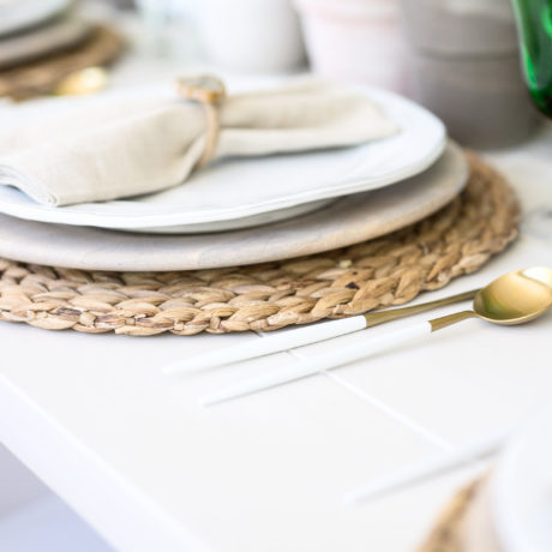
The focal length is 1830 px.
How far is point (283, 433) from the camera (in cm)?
75.7
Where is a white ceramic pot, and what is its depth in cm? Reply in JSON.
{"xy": [240, 11], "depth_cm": 124.0}
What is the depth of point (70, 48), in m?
1.28
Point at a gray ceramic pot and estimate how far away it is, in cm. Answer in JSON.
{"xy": [467, 61], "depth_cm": 103.7}
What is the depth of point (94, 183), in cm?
87.9
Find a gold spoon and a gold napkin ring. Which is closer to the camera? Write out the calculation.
Gold spoon: pixel (487, 305), depth: about 83.8 cm
Gold napkin ring: pixel (210, 103), depth: about 95.1 cm
Compare the depths: 83.8 < 95.1
Answer: gold spoon
